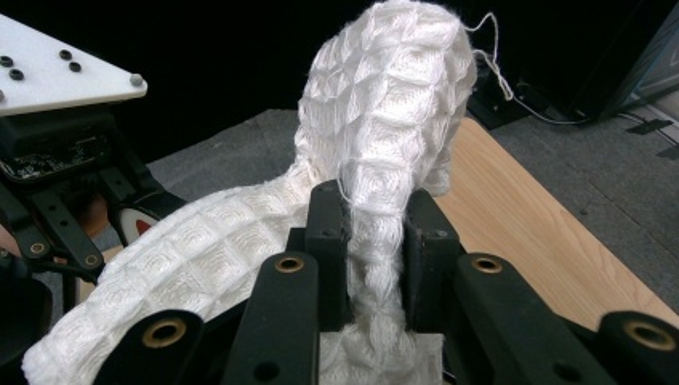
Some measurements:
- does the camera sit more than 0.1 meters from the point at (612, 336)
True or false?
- false
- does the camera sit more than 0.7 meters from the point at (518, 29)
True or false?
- true
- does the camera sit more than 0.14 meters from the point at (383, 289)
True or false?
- false
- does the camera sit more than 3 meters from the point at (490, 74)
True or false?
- false
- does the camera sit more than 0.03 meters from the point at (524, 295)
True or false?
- true
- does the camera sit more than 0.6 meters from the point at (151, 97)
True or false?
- true
